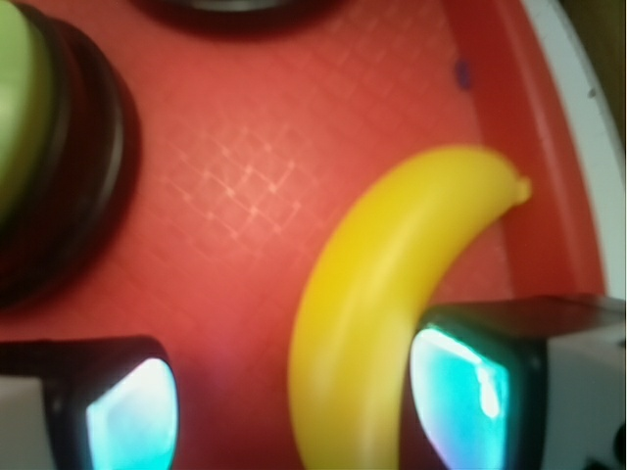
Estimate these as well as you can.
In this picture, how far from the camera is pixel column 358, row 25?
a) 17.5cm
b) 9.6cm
b) 9.6cm
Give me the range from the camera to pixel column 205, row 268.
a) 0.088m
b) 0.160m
a) 0.088m
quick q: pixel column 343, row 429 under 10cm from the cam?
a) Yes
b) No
a) Yes
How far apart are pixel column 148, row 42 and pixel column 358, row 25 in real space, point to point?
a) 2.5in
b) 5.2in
a) 2.5in
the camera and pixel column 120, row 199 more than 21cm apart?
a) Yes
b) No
b) No
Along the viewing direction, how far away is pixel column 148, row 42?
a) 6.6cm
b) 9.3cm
b) 9.3cm
